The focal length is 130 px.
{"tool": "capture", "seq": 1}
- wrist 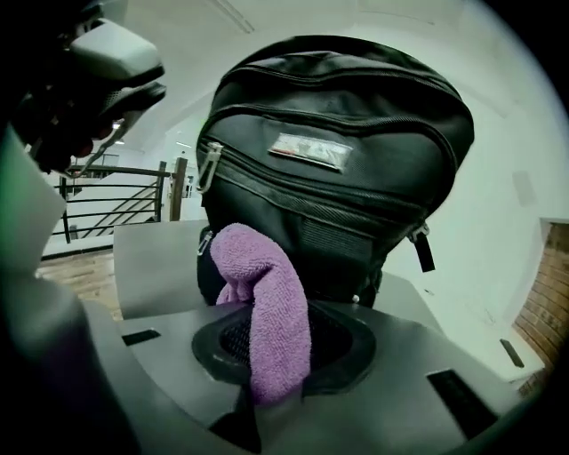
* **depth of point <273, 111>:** 104 millimetres
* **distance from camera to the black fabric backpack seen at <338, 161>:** 79 millimetres
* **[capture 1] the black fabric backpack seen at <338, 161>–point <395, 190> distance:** 39 millimetres
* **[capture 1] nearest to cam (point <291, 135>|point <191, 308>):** Point <291, 135>
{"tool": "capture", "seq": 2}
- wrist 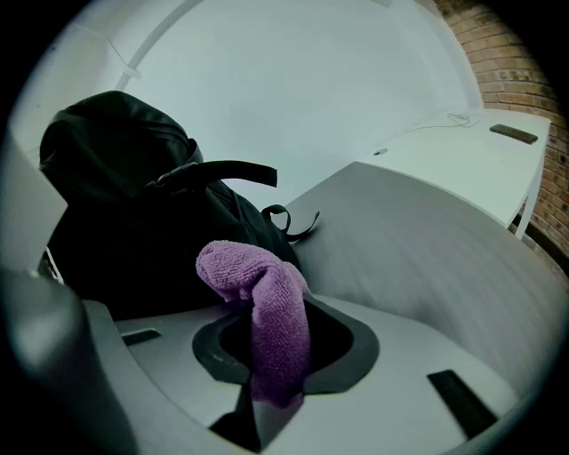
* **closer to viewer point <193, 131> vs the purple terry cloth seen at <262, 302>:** The purple terry cloth seen at <262, 302>
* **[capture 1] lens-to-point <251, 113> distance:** 103 millimetres
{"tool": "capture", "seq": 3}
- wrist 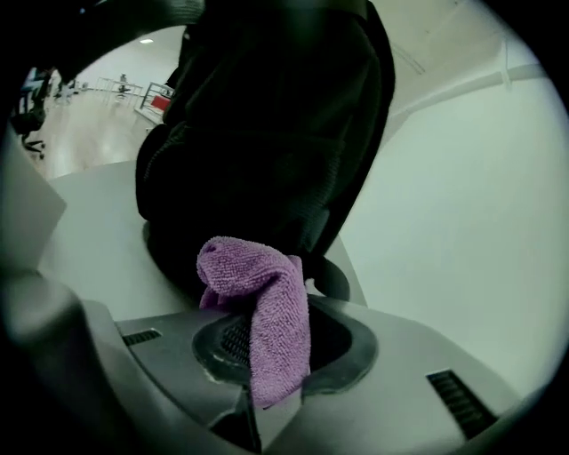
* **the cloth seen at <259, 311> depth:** 69 millimetres
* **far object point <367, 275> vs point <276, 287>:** Point <367, 275>
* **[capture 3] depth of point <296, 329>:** 65 millimetres
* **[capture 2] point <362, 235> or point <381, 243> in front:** Point <381, 243>
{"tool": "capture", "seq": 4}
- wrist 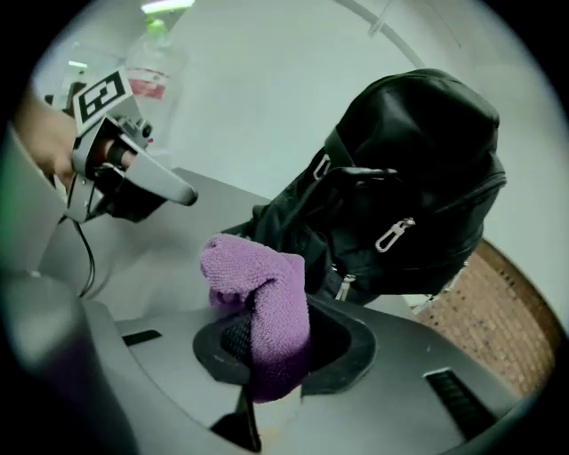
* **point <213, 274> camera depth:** 61 millimetres
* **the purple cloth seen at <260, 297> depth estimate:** 66 millimetres
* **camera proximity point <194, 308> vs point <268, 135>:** Point <194, 308>
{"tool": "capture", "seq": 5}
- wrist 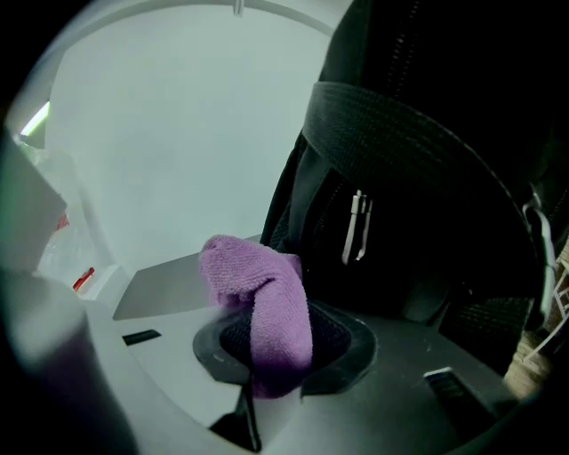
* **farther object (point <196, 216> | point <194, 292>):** Point <196, 216>
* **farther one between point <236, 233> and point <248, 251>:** Point <236, 233>
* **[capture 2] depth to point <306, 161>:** 553 millimetres
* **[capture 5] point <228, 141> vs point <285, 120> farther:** Point <285, 120>
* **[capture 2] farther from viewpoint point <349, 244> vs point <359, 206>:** Point <359, 206>
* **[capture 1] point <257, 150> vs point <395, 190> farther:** Point <257, 150>
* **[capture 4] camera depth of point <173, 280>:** 190 millimetres
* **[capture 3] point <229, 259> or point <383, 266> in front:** Point <229, 259>
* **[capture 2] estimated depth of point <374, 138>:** 466 millimetres
